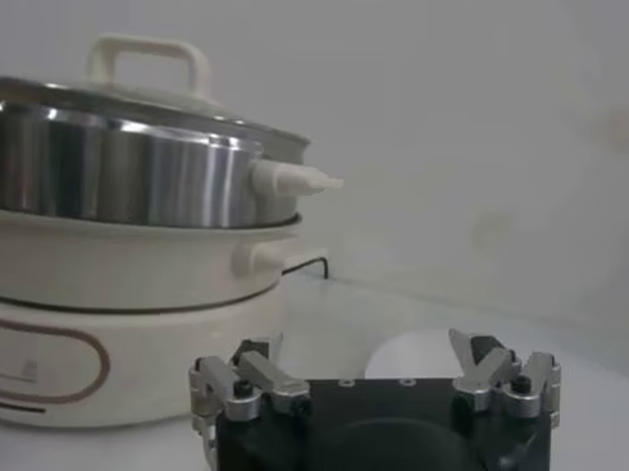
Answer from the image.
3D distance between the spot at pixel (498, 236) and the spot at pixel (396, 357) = 34 centimetres
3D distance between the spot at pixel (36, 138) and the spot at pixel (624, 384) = 56 centimetres
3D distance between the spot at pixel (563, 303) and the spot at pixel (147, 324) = 62 centimetres
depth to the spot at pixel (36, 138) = 25 centimetres
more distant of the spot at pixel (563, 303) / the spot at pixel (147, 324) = the spot at pixel (563, 303)
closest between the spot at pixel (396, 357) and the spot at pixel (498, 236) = the spot at pixel (396, 357)
